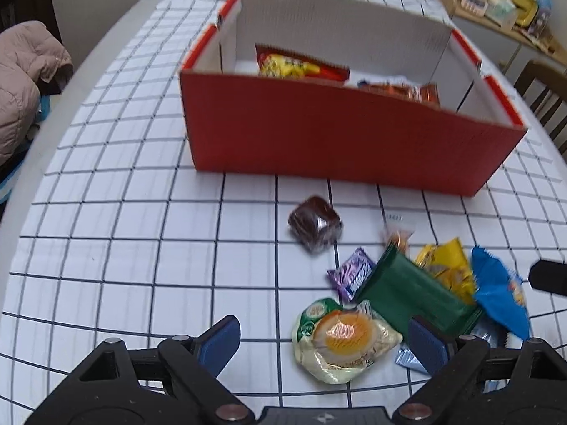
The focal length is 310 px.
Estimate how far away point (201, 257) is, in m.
0.23
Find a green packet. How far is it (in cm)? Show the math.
Position in the image: (398, 288)
Endpoints: (398, 332), (435, 279)
Apparent size = √((435 − 398)² + (332 − 279)²) = 65 px
Real size ≈ 4.6 cm
Depth = focal length × real size / apparent size = 310 × 4.6 / 65 = 21.9 cm
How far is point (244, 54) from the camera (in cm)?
34.5
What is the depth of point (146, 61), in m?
0.33
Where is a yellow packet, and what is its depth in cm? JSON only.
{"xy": [446, 262], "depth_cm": 21.8}
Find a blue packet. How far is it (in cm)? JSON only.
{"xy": [499, 294], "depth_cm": 20.6}
